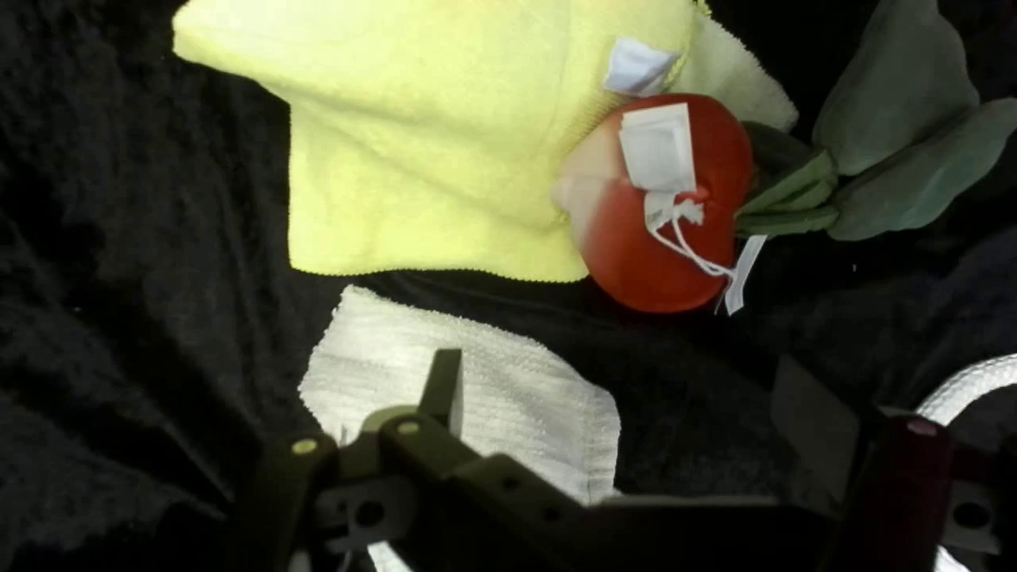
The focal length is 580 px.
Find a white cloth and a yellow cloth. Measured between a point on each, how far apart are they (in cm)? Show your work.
White cloth: at (538, 414), depth ≈ 26.6 cm
Yellow cloth: at (446, 96), depth ≈ 19.6 cm
Difference in the image plane ≈ 12.7 cm
Depth difference = 26.6 - 19.6 = 7.0 cm
Distance = √(difference in the image plane² + depth difference²) = √(12.7² + 7.0²) = 14.5 cm
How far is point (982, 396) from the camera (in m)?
0.28
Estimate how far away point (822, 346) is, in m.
0.28
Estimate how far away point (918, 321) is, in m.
0.28
